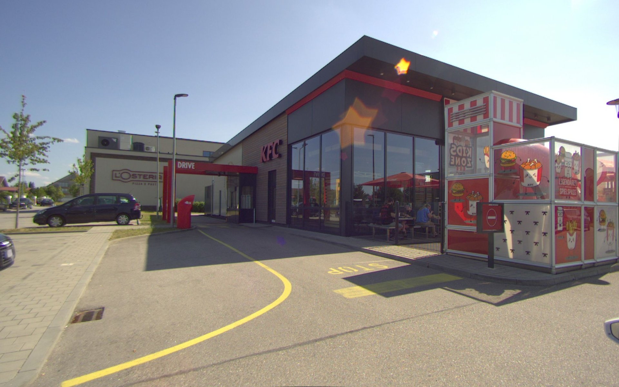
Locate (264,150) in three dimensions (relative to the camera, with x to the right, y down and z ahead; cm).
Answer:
(-277, -260, 1874)

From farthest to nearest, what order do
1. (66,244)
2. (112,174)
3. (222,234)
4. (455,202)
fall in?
(112,174) > (222,234) > (66,244) > (455,202)

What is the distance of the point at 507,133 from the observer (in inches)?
297

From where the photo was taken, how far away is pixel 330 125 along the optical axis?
12620 millimetres

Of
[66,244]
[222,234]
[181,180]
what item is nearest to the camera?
[66,244]

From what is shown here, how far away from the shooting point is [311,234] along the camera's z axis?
11.6 meters

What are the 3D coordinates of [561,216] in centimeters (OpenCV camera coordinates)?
(505, 40, 642)

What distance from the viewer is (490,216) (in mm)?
6709

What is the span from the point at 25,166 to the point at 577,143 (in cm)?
1851

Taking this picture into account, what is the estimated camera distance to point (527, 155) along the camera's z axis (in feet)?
22.6

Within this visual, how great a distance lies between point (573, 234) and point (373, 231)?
21.7ft

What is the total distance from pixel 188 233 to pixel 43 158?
313 inches

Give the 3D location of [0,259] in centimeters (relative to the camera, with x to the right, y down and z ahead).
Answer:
(-545, 107, 556)

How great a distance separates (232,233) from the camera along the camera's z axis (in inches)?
483

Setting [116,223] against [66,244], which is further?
[116,223]

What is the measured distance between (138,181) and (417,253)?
38503 mm

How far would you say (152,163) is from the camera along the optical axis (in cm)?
3898

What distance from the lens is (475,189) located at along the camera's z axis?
24.6ft

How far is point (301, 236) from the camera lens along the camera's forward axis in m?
11.5

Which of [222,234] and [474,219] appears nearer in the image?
[474,219]

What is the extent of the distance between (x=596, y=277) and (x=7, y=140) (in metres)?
20.1

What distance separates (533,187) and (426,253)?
2747mm
